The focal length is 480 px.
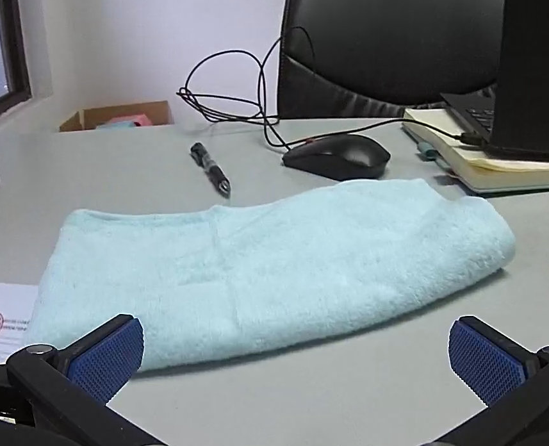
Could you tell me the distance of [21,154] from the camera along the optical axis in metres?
0.59

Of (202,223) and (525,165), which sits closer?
(202,223)

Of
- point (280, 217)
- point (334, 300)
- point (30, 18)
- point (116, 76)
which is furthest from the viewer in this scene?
point (116, 76)

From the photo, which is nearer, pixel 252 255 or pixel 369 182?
pixel 252 255

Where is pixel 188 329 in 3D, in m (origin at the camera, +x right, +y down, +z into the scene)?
(-0.045, 0.055, 0.243)

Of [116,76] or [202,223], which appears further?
[116,76]

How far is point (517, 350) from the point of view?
0.345 ft

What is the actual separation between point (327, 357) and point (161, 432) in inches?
3.72

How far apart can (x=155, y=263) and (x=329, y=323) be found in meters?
0.11

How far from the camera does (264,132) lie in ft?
1.79

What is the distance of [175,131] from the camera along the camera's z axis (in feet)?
2.02

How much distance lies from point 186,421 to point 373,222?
183mm

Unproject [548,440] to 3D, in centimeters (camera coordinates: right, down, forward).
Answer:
(4.1, 3.3, 5.9)

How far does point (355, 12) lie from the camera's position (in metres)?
0.85

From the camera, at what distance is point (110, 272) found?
277 millimetres

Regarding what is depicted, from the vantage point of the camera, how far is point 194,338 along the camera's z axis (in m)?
0.24

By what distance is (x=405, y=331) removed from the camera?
259 mm

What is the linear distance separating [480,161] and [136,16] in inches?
61.49

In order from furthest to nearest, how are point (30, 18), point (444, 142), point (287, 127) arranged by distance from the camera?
point (30, 18)
point (287, 127)
point (444, 142)

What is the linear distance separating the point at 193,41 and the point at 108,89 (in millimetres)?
389

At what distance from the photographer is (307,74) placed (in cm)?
85.8

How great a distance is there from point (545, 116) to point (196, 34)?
58.14 inches

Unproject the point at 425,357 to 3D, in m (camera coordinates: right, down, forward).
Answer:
(0.079, 0.072, 0.240)
